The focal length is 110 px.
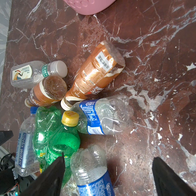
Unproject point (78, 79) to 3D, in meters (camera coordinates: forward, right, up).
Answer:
(0.202, -0.034, 0.031)

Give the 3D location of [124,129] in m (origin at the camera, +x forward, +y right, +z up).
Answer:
(0.165, 0.040, -0.045)

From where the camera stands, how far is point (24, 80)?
30.6cm

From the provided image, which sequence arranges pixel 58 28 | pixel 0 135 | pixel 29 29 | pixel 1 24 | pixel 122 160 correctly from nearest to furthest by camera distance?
pixel 122 160 < pixel 0 135 < pixel 58 28 < pixel 29 29 < pixel 1 24

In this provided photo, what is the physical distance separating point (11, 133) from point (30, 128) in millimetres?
66

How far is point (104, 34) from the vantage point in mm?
245

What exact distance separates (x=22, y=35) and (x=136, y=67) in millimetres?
488

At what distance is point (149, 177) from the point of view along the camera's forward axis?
17.5cm

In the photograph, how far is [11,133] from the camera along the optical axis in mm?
315

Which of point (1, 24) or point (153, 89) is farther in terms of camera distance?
point (1, 24)

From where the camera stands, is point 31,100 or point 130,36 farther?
point 31,100

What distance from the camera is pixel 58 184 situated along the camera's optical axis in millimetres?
84

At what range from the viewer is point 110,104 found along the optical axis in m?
0.163

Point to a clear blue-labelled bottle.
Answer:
[90,169]

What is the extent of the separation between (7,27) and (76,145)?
2.314 feet

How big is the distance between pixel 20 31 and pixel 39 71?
306 mm

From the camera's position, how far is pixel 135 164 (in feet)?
0.618

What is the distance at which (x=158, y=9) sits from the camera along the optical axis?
18.4 centimetres
